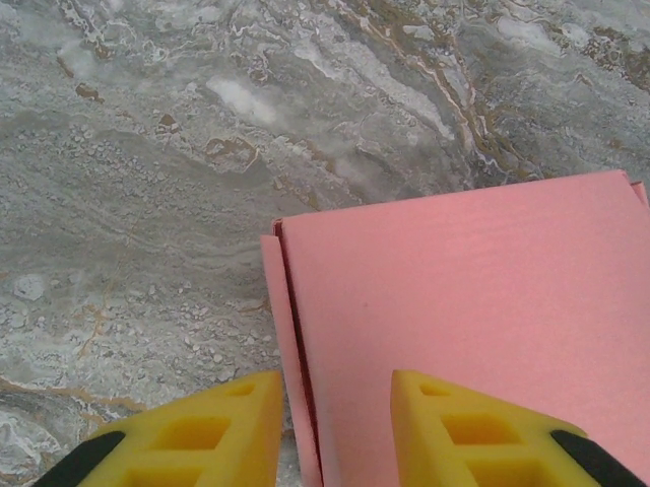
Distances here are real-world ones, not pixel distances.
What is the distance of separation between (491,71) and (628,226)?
10.5 centimetres

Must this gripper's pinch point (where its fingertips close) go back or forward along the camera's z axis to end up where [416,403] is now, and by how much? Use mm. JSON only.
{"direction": "back", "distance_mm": 21}

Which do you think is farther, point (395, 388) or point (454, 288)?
point (454, 288)

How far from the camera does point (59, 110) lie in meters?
0.16

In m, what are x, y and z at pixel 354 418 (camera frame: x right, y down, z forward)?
(0.007, 0.049, 0.112)

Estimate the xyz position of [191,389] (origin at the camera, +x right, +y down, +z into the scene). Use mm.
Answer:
(-55, 58, 159)

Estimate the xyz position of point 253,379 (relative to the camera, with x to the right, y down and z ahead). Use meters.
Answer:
(-0.016, 0.028, 0.083)

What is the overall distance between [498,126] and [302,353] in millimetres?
155

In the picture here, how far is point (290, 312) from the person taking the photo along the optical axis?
0.13m

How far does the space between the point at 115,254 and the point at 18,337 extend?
0.05 meters

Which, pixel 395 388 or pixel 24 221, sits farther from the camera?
pixel 24 221

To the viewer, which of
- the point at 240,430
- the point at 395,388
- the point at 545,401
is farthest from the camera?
the point at 545,401

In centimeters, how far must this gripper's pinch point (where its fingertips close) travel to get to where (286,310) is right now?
3.9

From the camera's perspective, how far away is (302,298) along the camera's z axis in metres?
0.12

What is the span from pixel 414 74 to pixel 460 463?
0.604 ft

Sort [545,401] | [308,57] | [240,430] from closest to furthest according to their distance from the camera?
[240,430]
[545,401]
[308,57]

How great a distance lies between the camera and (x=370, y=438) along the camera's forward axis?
0.11 m

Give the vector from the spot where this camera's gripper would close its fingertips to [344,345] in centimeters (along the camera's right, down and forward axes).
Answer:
(0.3, -0.5, 2.5)

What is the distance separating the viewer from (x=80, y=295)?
0.16 meters

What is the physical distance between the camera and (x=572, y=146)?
0.21m

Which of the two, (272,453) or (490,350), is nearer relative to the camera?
(272,453)

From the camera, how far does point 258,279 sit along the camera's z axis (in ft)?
0.56

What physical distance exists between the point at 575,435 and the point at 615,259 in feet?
0.35

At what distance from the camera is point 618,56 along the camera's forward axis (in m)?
0.22

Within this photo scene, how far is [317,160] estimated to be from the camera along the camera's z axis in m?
0.18

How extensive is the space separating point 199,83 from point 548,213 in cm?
15.4

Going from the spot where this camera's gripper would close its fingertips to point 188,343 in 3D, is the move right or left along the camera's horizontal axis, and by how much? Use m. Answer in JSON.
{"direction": "left", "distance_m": 0.059}
